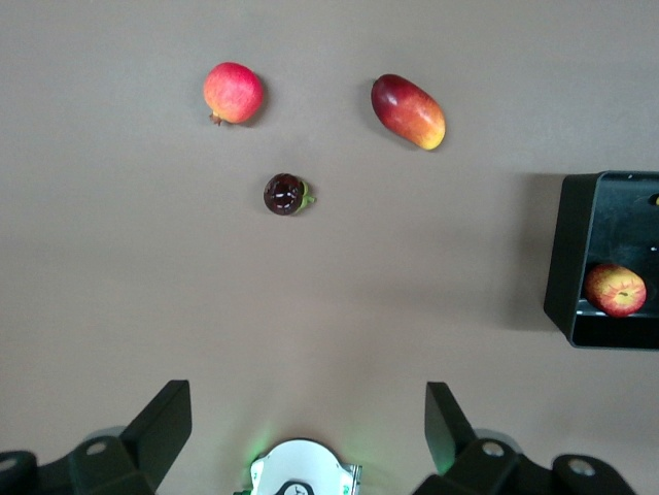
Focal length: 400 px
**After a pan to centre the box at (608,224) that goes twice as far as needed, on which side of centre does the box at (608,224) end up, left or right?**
left

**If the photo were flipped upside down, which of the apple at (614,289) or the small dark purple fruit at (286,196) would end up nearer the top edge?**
the apple

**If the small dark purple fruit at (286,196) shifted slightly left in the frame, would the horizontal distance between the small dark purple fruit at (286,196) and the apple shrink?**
no

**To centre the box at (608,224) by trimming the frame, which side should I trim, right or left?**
left

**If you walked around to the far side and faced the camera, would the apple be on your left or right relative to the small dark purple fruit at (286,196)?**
left

